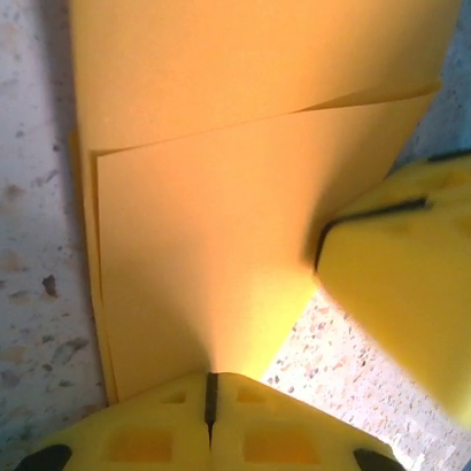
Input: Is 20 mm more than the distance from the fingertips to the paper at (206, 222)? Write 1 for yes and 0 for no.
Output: 0
